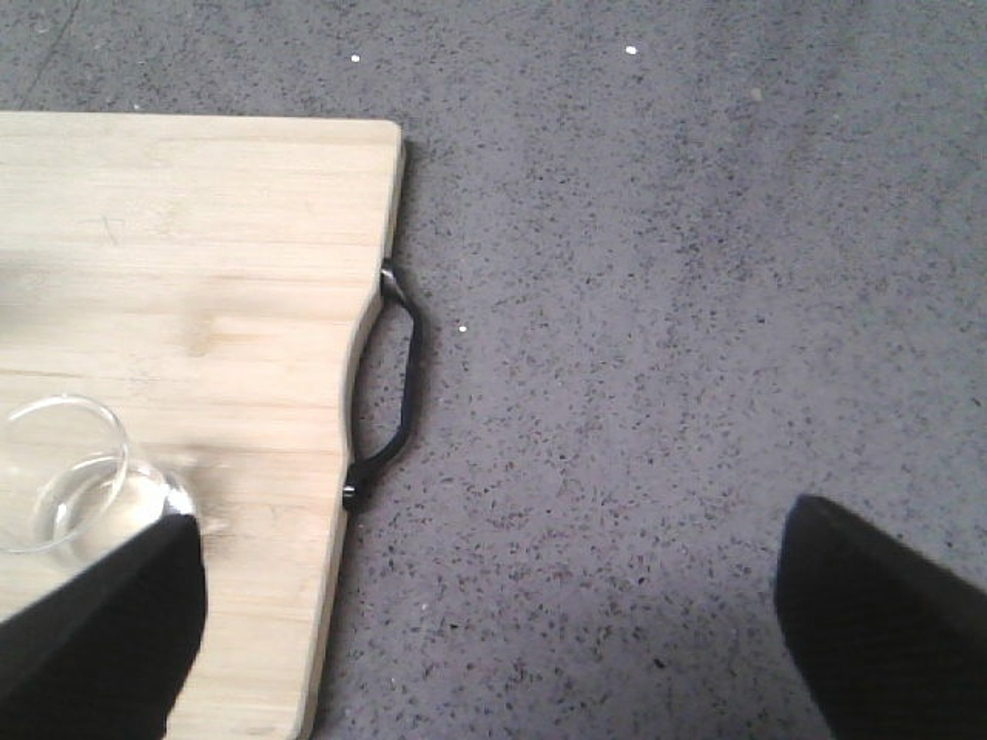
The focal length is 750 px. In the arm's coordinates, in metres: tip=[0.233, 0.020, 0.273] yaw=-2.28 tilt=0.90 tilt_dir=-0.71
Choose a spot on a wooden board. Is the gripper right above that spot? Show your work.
Wooden board: at (190, 258)
Spot straight below the gripper: (504, 697)
Gap right in the image: about -0.131 m
Gap up in the image: about 0.177 m
Image right, in the arm's axes = (cos(yaw), sin(yaw)) = (cos(-2.28), sin(-2.28)) = (-0.651, -0.759)
Image up, in the arm's axes = (-sin(yaw), cos(yaw)) = (0.759, -0.651)
Move = gap right * image right + gap up * image up = -0.131 * (-0.651, -0.759) + 0.177 * (0.759, -0.651) = (0.220, -0.016) m
New position = tip + move = (0.233, 0.020) + (0.220, -0.016) = (0.453, 0.004) m
Distance to move = sqrt(0.220^2 + (-0.016)^2) = 0.221 m
Lined up (within 0.02 m)? 0.221 >= 0.02, so no
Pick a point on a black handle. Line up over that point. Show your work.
Black handle: at (364, 469)
Spot straight below the gripper: (504, 697)
Gap right in the image: about -0.050 m
Gap up in the image: about 0.078 m
Image right, in the arm's axes = (cos(yaw), sin(yaw)) = (cos(-2.28), sin(-2.28)) = (-0.651, -0.759)
Image up, in the arm's axes = (-sin(yaw), cos(yaw)) = (0.759, -0.651)
Move = gap right * image right + gap up * image up = -0.050 * (-0.651, -0.759) + 0.078 * (0.759, -0.651) = (0.092, -0.013) m
New position = tip + move = (0.233, 0.020) + (0.092, -0.013) = (0.325, 0.007) m
Distance to move = sqrt(0.092^2 + (-0.013)^2) = 0.093 m
Lined up already (within 0.02 m)? 0.093 >= 0.02, so no
